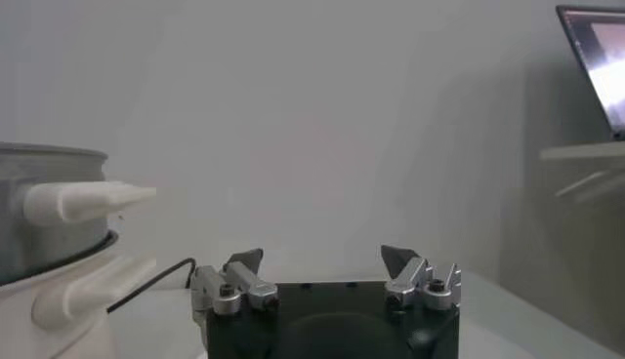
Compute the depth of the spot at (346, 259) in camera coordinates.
22.8 inches
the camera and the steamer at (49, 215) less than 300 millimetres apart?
Yes
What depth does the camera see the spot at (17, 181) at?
6.9 inches
